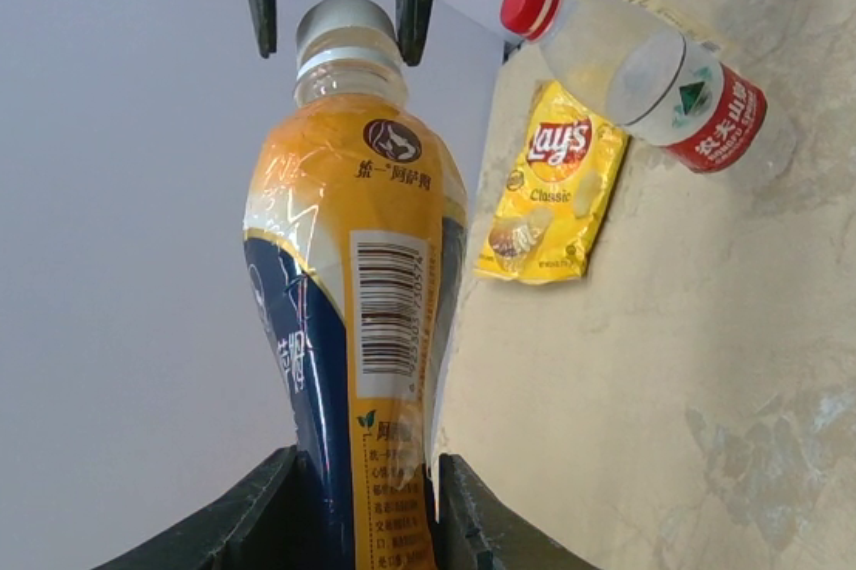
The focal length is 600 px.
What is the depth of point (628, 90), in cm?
36.6
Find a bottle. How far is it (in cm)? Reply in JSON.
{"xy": [638, 73], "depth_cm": 35.8}
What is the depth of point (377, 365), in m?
0.119
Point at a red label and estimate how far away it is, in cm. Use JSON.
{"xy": [722, 142], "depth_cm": 39.4}
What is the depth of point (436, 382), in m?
0.138
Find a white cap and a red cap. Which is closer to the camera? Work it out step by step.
White cap: pixel (320, 16), depth ~ 15.9 cm
Red cap: pixel (536, 16), depth ~ 34.0 cm
Comparison: 15.9 < 34.0
Closer: white cap
